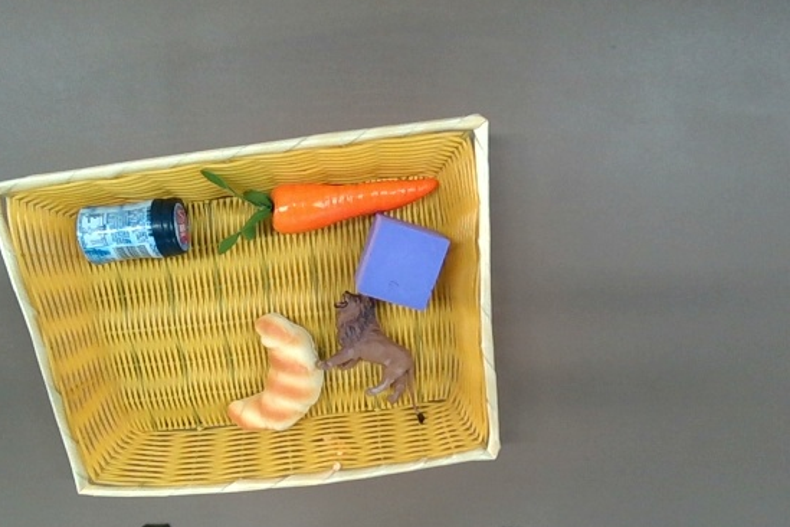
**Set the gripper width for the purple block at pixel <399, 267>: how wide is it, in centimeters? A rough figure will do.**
6

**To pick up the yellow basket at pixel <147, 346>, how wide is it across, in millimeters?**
382

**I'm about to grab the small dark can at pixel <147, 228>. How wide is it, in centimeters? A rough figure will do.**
5

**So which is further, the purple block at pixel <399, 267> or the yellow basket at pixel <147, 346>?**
yellow basket

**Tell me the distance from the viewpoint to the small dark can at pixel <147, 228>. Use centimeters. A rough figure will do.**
45

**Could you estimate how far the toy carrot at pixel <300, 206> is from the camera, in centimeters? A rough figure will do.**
46

